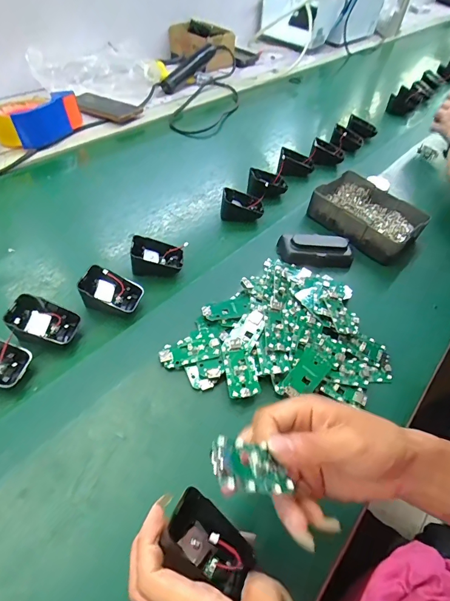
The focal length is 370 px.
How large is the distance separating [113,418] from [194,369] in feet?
0.30

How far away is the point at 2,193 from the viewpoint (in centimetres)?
65.4

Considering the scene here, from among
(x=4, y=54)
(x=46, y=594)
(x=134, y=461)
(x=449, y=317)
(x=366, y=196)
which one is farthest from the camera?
(x=4, y=54)

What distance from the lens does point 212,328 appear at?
0.42 metres

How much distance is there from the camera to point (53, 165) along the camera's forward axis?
722mm

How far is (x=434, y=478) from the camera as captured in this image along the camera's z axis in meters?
0.28

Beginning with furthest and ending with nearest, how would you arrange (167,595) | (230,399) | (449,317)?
1. (449,317)
2. (230,399)
3. (167,595)

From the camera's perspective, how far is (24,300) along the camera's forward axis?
394mm

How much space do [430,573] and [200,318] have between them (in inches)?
15.01

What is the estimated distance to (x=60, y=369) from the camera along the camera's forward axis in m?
0.39

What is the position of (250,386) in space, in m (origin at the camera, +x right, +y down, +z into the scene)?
(0.026, 0.089, 0.378)

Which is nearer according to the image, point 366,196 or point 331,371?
point 331,371

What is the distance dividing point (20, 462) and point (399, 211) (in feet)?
2.03

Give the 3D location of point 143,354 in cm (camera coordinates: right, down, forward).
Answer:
(-9.1, 6.0, 40.7)

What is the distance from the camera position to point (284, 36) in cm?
138.1

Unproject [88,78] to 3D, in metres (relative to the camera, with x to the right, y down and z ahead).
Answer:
(-0.315, -0.512, 0.845)

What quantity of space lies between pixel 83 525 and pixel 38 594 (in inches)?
1.91

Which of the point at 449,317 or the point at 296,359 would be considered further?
the point at 449,317

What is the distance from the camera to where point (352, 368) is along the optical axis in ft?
1.37

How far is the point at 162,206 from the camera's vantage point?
589mm

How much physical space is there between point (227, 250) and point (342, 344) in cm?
21.6

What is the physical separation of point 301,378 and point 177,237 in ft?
0.92
